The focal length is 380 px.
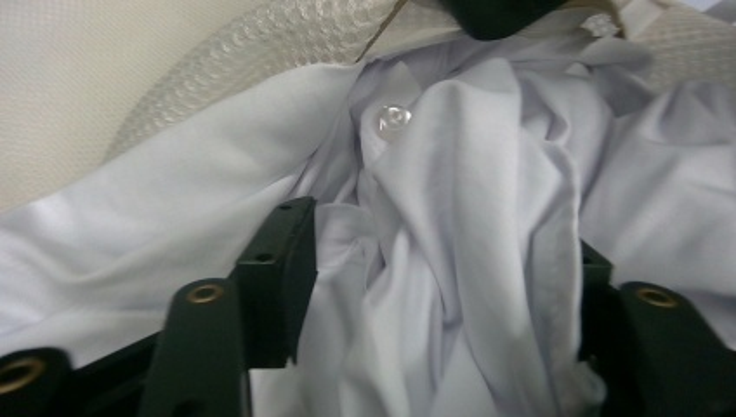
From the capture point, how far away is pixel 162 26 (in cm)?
22.6

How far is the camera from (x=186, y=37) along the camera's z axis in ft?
0.737

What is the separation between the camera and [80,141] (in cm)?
19.2

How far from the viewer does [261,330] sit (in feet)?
0.236

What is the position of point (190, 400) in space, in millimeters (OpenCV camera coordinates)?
(-22, 24, 47)

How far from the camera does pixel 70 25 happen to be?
0.218m

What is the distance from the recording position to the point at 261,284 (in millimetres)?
72

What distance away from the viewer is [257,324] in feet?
0.237

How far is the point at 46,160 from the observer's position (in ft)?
0.615

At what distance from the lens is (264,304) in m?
0.072
